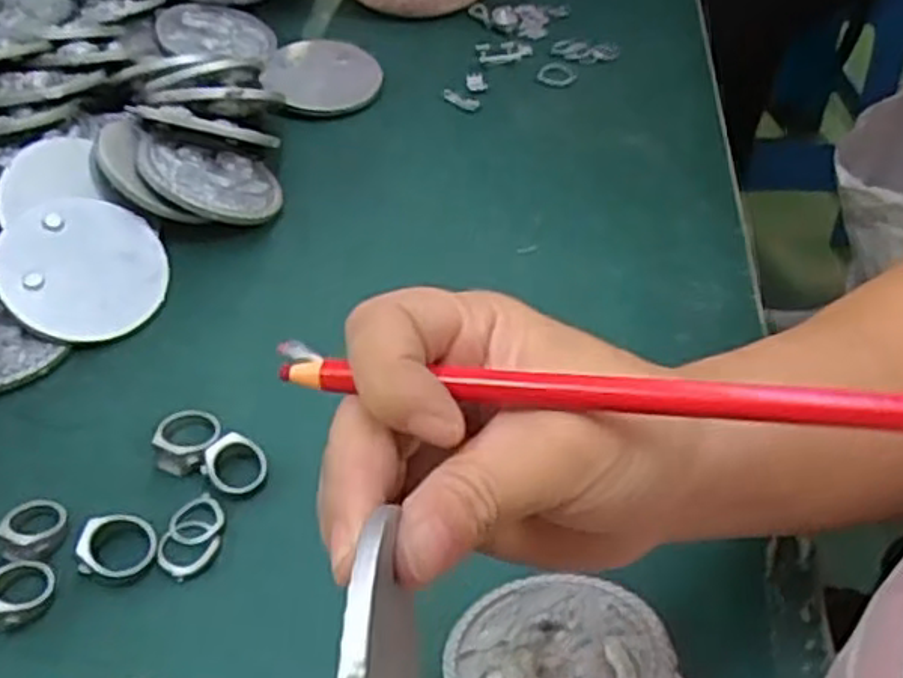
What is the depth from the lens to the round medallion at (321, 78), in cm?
56.9
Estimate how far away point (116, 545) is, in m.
0.335
